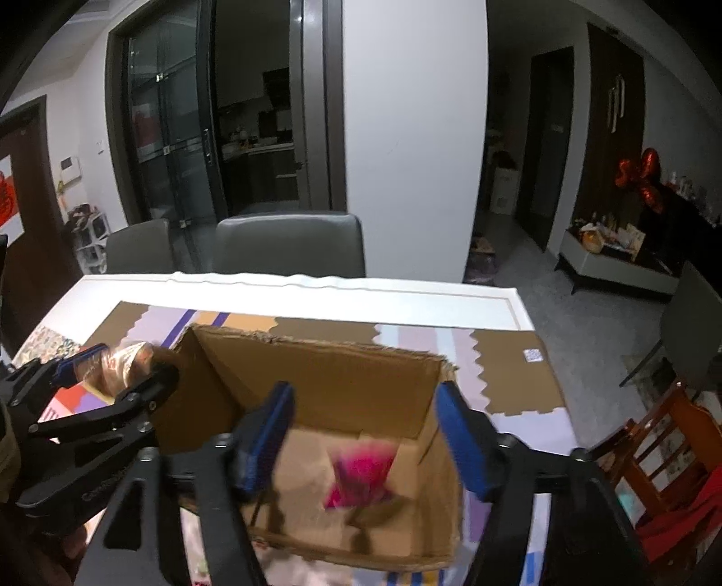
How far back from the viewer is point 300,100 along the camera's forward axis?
43.11 inches

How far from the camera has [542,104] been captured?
73.22 inches

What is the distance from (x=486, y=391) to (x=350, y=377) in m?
0.22

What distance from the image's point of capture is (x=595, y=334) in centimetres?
139.8

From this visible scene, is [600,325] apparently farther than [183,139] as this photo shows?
Yes

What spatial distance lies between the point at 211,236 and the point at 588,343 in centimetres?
248.3

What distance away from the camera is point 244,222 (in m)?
0.58

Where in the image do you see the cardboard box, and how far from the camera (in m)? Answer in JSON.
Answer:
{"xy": [316, 365], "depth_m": 0.221}

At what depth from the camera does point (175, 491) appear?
0.06m

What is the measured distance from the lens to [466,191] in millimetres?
1101

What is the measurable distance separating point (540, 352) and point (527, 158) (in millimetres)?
3035

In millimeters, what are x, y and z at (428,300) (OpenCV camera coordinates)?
(115, -17, 500)

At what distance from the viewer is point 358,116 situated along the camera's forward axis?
94.3 centimetres

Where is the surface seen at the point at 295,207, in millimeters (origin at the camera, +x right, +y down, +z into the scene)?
(-791, -1168, 2931)

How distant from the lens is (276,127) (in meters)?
2.87

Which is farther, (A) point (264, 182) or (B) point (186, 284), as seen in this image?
(A) point (264, 182)

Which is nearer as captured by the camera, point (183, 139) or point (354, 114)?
point (354, 114)

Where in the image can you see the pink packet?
(361,478)

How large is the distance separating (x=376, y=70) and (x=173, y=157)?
4.033 ft
